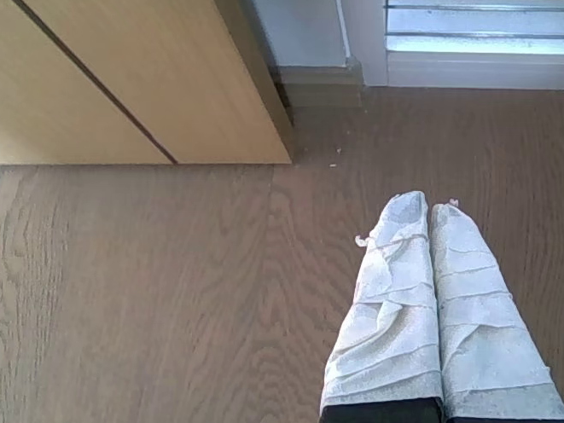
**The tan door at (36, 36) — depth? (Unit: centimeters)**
51.2 centimeters

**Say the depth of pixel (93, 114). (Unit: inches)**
25.1 inches

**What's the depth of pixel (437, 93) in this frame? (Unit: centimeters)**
74.5 centimeters

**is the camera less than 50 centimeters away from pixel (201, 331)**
no

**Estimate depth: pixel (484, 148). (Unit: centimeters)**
70.4 centimeters

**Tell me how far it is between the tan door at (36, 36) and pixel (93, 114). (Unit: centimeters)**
13.4 centimeters

